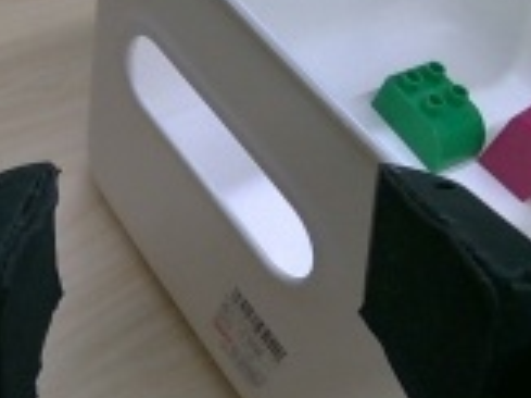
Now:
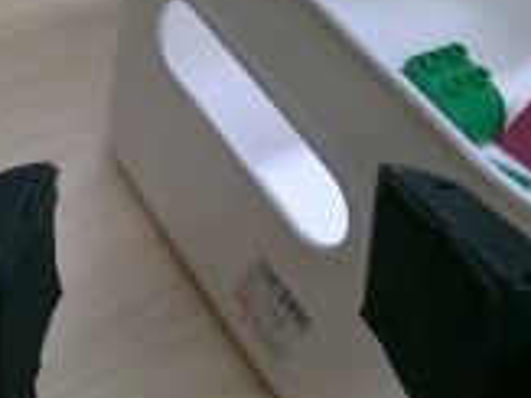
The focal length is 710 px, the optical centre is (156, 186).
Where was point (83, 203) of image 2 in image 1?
[65, 230]
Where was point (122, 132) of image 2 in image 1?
[100, 161]
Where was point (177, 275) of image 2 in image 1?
[159, 302]
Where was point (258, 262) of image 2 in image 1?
[232, 293]
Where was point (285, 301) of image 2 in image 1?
[259, 331]
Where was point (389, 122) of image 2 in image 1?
[345, 161]
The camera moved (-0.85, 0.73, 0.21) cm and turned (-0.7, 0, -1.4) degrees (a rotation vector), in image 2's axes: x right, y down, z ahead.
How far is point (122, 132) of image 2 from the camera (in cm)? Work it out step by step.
Same point in image 1: (100, 161)
Lens distortion: small
Corrected for the turn = (100, 161) rotated by (0.7, 0, 1.4) degrees = (101, 151)
Shift in x = 101 - 122 = -21 px
Pixels from centre = 101 - 156 = -55 px
Depth = (focal length · move right - pixels from centre · move ahead) / shift = (710 · (-0.85) - (-55) · 0.21) / (-21) = (-603.5 - (-11.55)) / (-21) = -591.95 / (-21) = 28.2 cm
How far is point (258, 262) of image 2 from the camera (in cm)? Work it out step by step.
Same point in image 1: (232, 293)
Lens distortion: small
Corrected for the turn = (232, 293) rotated by (0.7, 0, 1.4) degrees = (229, 286)
Shift in x = 229 - 258 = -29 px
Pixels from centre = 229 - 156 = 73 px
Depth = (focal length · move right - pixels from centre · move ahead) / shift = (710 · (-0.85) - 73 · 0.21) / (-29) = (-603.5 - 15.33) / (-29) = -618.83 / (-29) = 21.3 cm
